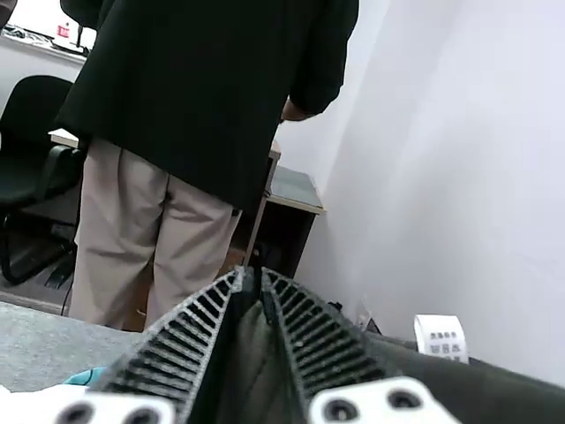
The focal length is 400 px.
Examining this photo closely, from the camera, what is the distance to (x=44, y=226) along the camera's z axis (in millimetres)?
1845

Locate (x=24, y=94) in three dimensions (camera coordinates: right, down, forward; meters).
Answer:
(-1.125, -0.513, 1.829)

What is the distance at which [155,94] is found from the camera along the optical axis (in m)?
0.776

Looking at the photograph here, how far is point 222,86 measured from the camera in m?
0.794

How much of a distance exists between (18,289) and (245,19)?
1.516 metres

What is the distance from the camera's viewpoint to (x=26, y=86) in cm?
182.8

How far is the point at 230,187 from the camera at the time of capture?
2.823ft

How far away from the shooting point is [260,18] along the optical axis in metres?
0.783

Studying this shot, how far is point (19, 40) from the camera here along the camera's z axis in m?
1.869

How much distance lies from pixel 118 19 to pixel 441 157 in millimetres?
845

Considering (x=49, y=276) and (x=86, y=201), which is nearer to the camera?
(x=86, y=201)

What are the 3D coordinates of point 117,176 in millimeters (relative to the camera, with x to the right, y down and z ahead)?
(-322, -64, 840)

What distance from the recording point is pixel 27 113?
72.51 inches

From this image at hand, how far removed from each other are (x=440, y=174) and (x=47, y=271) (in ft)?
5.474

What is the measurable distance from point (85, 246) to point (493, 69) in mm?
1024

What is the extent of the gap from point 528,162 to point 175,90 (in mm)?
713

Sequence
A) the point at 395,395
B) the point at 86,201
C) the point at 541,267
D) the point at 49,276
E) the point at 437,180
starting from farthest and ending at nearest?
the point at 49,276 → the point at 437,180 → the point at 86,201 → the point at 541,267 → the point at 395,395

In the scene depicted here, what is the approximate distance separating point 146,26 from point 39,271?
1453mm

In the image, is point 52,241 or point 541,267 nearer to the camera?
point 541,267

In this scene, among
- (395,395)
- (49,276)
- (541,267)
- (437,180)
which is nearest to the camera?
(395,395)

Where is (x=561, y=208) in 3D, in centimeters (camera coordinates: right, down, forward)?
(51.8, 0.3, 71.9)

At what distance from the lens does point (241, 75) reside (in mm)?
799

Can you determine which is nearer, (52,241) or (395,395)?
(395,395)
